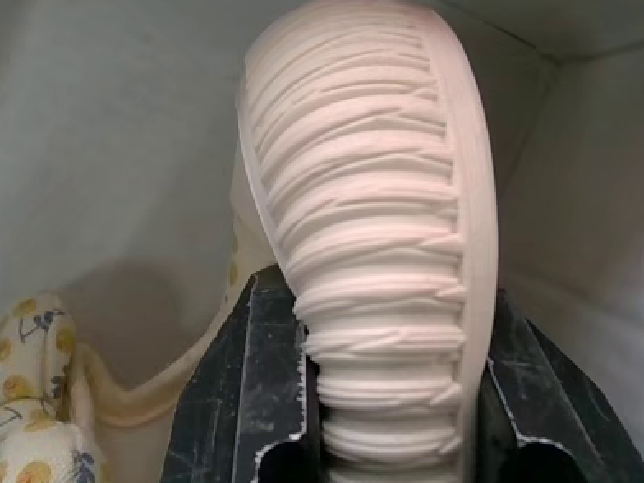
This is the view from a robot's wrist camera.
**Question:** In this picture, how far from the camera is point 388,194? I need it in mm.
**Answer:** Its depth is about 65 mm.

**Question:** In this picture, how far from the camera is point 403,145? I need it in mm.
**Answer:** Its depth is about 67 mm.

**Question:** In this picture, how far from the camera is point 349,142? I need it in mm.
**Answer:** Its depth is about 68 mm.

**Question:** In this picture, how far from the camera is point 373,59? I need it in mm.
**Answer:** Its depth is about 73 mm.

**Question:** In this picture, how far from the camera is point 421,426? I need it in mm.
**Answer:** Its depth is about 64 mm.

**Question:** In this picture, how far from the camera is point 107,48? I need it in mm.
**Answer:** Its depth is about 171 mm.

